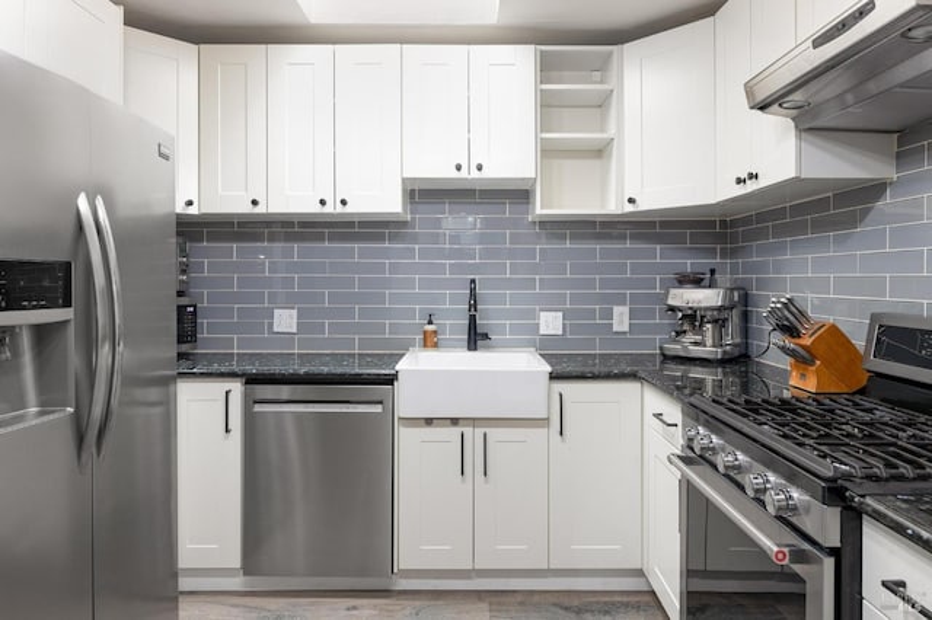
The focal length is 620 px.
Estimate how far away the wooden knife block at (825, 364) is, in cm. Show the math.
Endpoints: (788, 373), (868, 373)
True size ≈ 23.1 cm
Apparent size = 868 - 788 = 80 px
Distance from the camera = focal length × true size / apparent size = 620 × 23.1 / 80 = 179.0 cm
